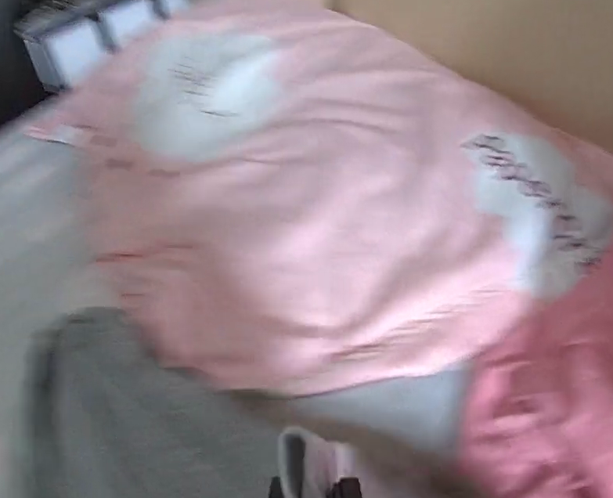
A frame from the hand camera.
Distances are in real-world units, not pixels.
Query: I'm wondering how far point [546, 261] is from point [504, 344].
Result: 72mm
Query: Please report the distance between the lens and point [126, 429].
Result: 240mm
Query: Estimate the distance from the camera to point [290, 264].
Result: 320mm
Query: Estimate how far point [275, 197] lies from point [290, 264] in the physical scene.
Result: 63mm
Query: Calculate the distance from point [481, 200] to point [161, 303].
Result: 231mm
